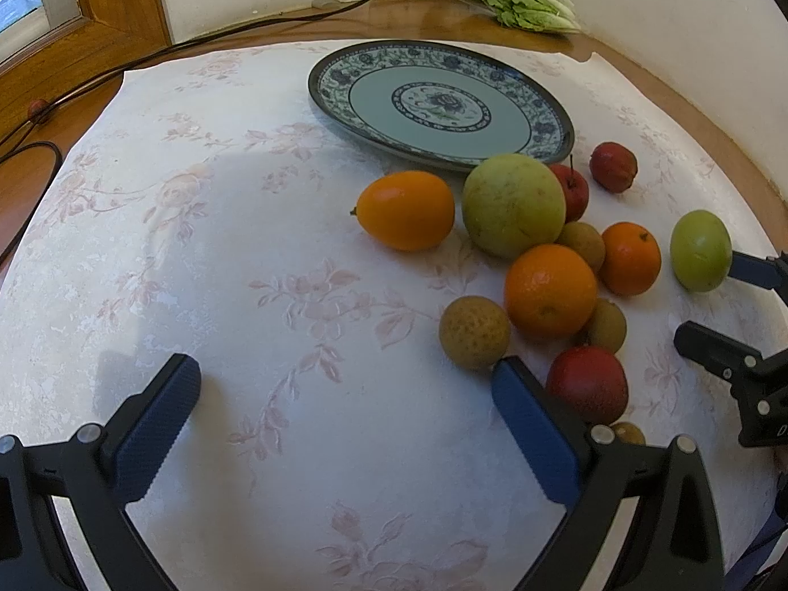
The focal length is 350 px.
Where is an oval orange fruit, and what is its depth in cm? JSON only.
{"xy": [405, 210], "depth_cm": 12.5}
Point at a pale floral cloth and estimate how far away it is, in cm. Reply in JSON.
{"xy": [338, 467], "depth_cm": 9.4}
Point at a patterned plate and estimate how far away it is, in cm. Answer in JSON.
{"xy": [446, 106], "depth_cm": 20.9}
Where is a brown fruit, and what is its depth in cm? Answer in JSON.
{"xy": [576, 235], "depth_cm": 12.3}
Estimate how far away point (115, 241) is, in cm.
14.6
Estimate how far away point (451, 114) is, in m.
0.20
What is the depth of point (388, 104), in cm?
20.7
